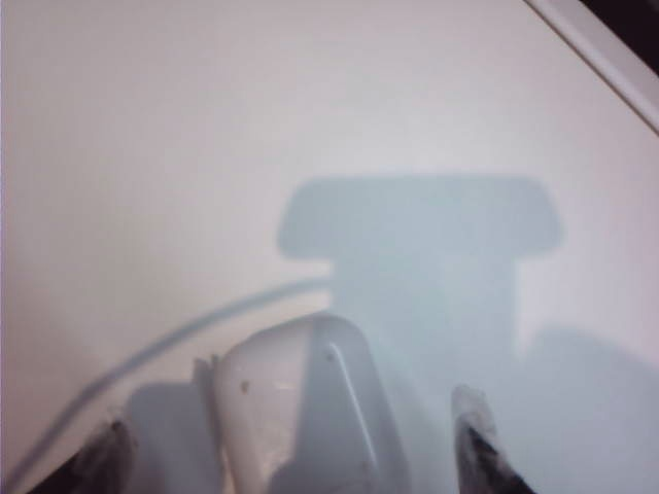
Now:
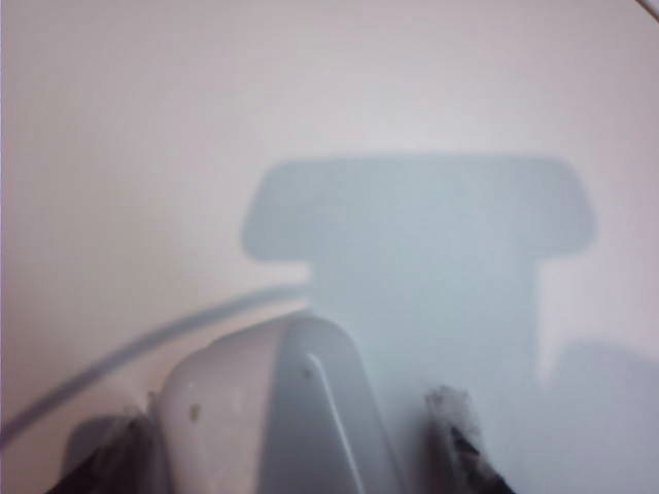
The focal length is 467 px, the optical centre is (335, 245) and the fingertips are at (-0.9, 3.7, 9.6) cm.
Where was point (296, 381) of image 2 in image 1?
[322, 364]
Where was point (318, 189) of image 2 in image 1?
[339, 203]
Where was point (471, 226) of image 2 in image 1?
[463, 237]
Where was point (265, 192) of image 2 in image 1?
[295, 206]
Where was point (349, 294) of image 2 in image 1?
[363, 291]
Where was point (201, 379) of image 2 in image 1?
[249, 361]
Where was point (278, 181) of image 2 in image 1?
[306, 197]
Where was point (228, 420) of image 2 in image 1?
[271, 393]
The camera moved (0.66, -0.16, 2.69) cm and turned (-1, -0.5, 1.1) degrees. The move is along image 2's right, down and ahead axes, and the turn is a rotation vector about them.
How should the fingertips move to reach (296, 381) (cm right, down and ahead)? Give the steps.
In image 1: (322, 364)
Lens distortion: small
With the camera's turn undone = (322, 364) rotated by (1, 0.5, -1.1) degrees = (328, 356)
Shift in x = 328 − 296 = 32 px
Pixels from centre = 328 − 335 = -7 px
Depth = (focal length × move right − pixels from centre × move ahead) ÷ shift = (467 × 0.66 − (-7) × 2.69) ÷ 32 = (308.22 − (-18.83)) ÷ 32 = 327.05 ÷ 32 = 10.2 cm
Right of the camera = (x − centre x) × depth ÷ focal length = (296 − 335) × 10.2 ÷ 467 = -0.9 cm
Down from the camera = (y − centre y) × depth ÷ focal length = (381 − 245) × 10.2 ÷ 467 = 3.0 cm
From the fingertips = (right, down, depth) − fingertips = (-0.9, 3.0, 10.2) − (-0.9, 3.7, 9.6) = (0.0, -0.7, 0.6) cm
Between the fingers? maybe
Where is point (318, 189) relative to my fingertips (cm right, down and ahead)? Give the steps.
In image 1: (339, 203)
Lens distortion: small
With the camera's turn undone = (339, 203) rotated by (1, 0.5, -1.1) degrees = (342, 195)
Shift in x = 342 − 318 = 24 px
Pixels from centre = 342 − 335 = 7 px
Depth = (focal length × move right − pixels from centre × move ahead) ÷ shift = (467 × 0.66 − 7 × 2.69) ÷ 24 = (308.22 − 18.83) ÷ 24 = 289.39 ÷ 24 = 12.1 cm
Right of the camera = (x − centre x) × depth ÷ focal length = (318 − 335) × 12.1 ÷ 467 = -0.4 cm
Down from the camera = (y − centre y) × depth ÷ focal length = (189 − 245) × 12.1 ÷ 467 = -1.5 cm
From the fingertips = (right, down, depth) − fingertips = (-0.4, -1.5, 12.1) − (-0.9, 3.7, 9.6) = (0.5, -5.2, 2.5) cm
Between the fingers? no
